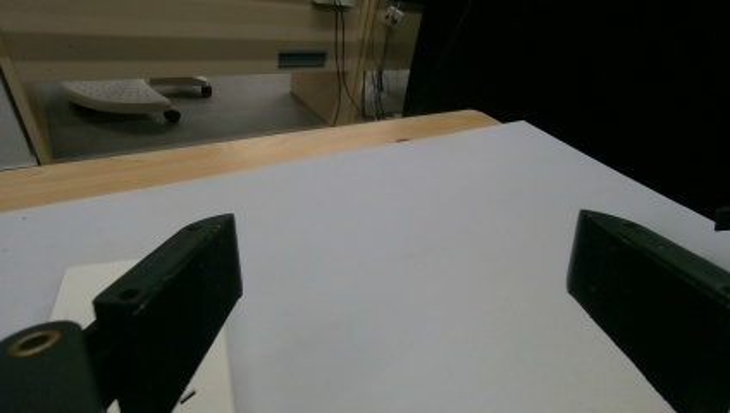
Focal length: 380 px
> Note to self: check how much farther the spot at [286, 21] is from the camera than the spot at [503, 382].
A: 182.7 centimetres
B: 473.5 centimetres
C: 113.5 centimetres
D: 294.1 centimetres
C: 113.5 centimetres
> Length of the straight line joining the spot at [395, 289] and the spot at [503, 382]?
A: 5.9 centimetres
B: 9.7 centimetres
B: 9.7 centimetres
> What's the camera's distance to the spot at [395, 289]?
A: 56.0 centimetres
B: 107.5 centimetres
C: 15.2 centimetres
D: 29.2 centimetres
D: 29.2 centimetres
> How far do you reckon the spot at [290, 76] is from the spot at [179, 226]?
A: 364.7 centimetres
B: 140.9 centimetres
C: 586.8 centimetres
D: 226.7 centimetres
D: 226.7 centimetres
> From the viewpoint of this shot, is the spot at [71, 145] under 74 centimetres away?
A: Yes
B: No
B: No
> The spot at [290, 76]: less than 540 centimetres from camera?
A: No
B: Yes
B: Yes
> Find the distance between the spot at [286, 21] and the spot at [16, 193].
A: 422.3 centimetres
B: 125.0 centimetres
C: 229.8 centimetres
D: 68.0 centimetres
B: 125.0 centimetres
